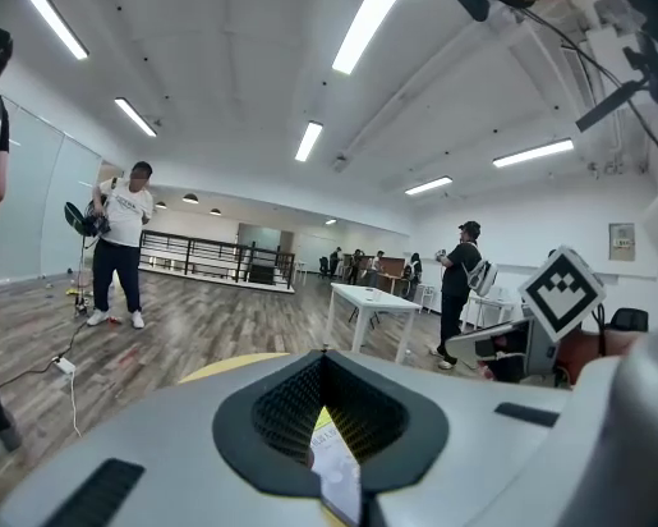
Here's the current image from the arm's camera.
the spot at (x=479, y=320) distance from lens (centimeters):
364.7
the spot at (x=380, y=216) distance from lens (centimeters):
545.9
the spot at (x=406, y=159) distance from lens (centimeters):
379.2
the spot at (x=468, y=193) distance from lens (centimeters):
430.4
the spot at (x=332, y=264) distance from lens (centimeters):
608.7
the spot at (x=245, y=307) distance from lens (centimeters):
303.8
